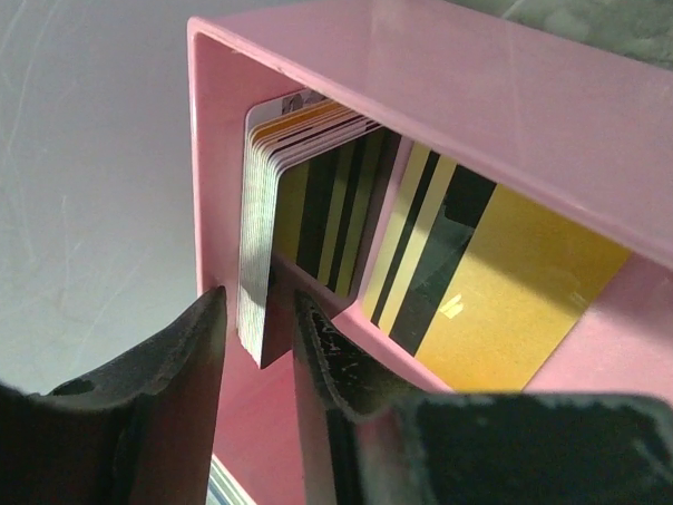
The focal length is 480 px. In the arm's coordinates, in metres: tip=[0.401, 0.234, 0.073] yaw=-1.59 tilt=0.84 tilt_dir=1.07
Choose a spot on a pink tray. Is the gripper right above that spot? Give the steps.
Pink tray: pixel (605, 134)
Spot straight below the gripper: (258, 296)
Offset right in the picture ≈ 0.075 m
Offset up in the picture ≈ 0.069 m
Picture right, in the arm's axes = (cos(yaw), sin(yaw)) = (cos(-1.59), sin(-1.59)) = (-0.019, -1.000)
Picture up, in the arm's axes = (-sin(yaw), cos(yaw)) = (1.000, -0.019)
Move = offset right * picture right + offset up * picture up = 0.075 * (-0.019, -1.000) + 0.069 * (1.000, -0.019) = (0.068, -0.076) m
Goal = tip + move = (0.401, 0.234) + (0.068, -0.076) = (0.469, 0.158) m
Length of the move = sqrt(0.068^2 + (-0.076)^2) = 0.102 m
Lined up (within 0.02 m)? 0.102 >= 0.02, so no
